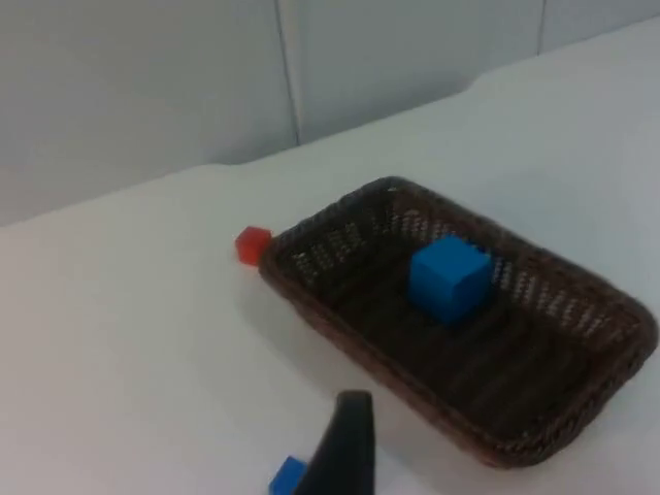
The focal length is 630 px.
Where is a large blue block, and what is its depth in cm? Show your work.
Pixel: (451, 279)
Endpoints: (411, 255), (484, 299)
Span in pixels = √((484 − 411)² + (299 − 255)²) = 85 px
Real span ≈ 7.6 cm
Depth = focal length × real span ÷ span in pixels = 630 × 7.6 ÷ 85 = 56.3 cm
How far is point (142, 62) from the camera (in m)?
0.676
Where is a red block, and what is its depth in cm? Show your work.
Pixel: (252, 244)
Endpoints: (241, 263), (259, 227)
Span in pixels = √((259 − 241)² + (263 − 227)²) = 40 px
Real span ≈ 4.1 cm
Depth = focal length × real span ÷ span in pixels = 630 × 4.1 ÷ 40 = 64.6 cm
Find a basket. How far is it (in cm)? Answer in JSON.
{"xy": [463, 331], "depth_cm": 54.9}
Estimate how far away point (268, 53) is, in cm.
73.8
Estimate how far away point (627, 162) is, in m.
0.733
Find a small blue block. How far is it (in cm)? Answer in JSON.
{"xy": [288, 479], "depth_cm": 44.2}
